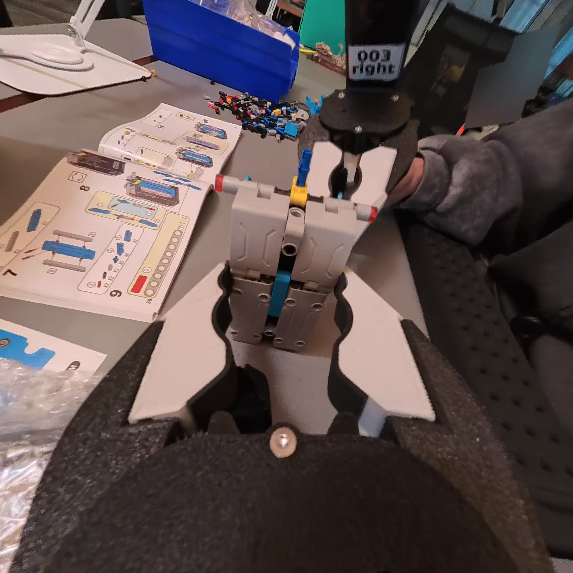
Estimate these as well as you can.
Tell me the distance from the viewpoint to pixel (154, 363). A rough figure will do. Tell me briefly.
Roughly 0.07m.

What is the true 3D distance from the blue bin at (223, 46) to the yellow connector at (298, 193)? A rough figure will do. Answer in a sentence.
It comes to 0.56m.

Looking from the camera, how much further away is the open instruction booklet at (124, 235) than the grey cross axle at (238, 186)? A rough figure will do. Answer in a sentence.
The open instruction booklet at (124, 235) is 0.09m farther back.

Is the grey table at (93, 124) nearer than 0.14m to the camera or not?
No

